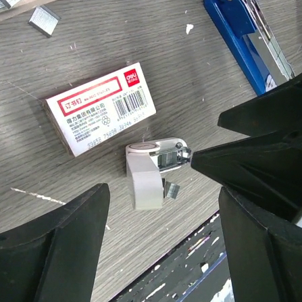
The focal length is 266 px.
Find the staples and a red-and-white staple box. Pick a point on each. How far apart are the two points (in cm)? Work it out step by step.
Staples: at (44, 18), depth ≈ 15.1 cm
Red-and-white staple box: at (99, 108), depth ≈ 16.7 cm
Offset across the image ≈ 5.6 cm
Depth offset = 16.7 − 15.1 = 1.6 cm
Total distance = √(offset across the image² + depth offset²) = √(5.6² + 1.6²) = 5.8 cm
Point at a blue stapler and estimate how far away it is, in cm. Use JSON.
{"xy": [248, 37], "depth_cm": 25.5}
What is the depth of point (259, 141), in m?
0.156
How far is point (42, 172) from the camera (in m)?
0.168
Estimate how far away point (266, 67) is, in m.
0.285
